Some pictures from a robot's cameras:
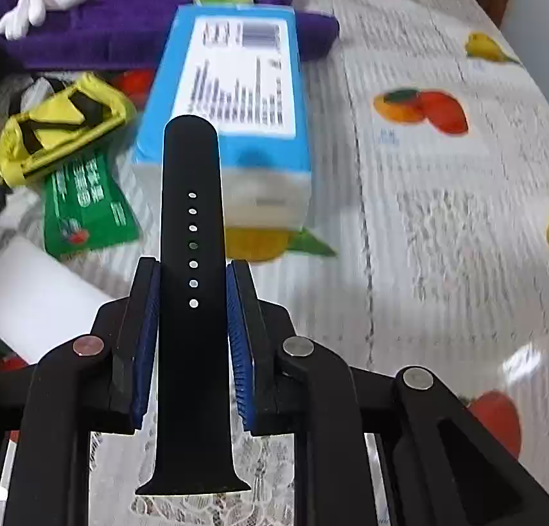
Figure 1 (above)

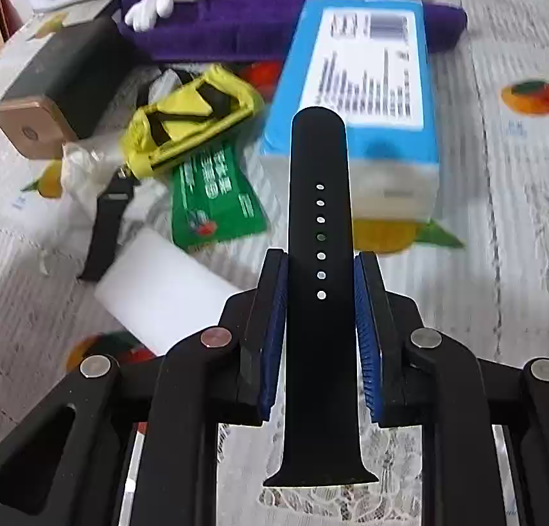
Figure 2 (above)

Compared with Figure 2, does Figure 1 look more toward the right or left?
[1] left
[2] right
2
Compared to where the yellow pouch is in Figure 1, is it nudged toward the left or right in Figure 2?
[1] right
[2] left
1
